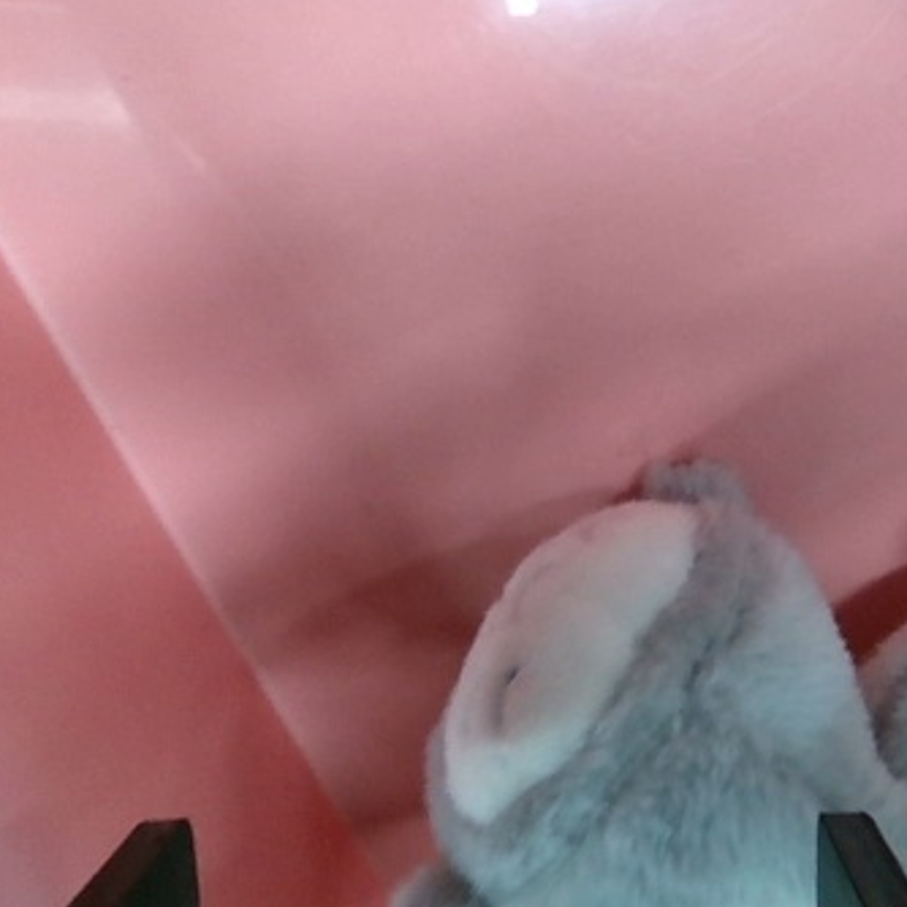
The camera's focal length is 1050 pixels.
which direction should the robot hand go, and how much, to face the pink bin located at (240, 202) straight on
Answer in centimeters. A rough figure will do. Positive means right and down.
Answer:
(-6, -10)
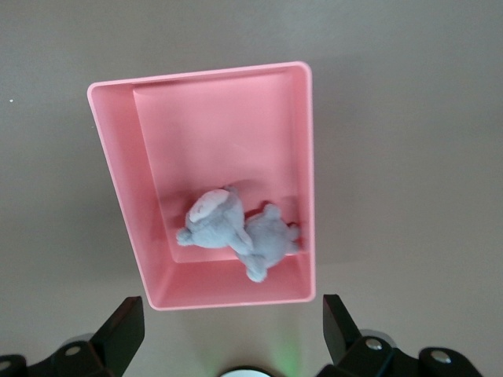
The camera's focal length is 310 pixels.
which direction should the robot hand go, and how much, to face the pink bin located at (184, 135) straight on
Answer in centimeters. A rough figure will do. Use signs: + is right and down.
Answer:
(-9, -11)
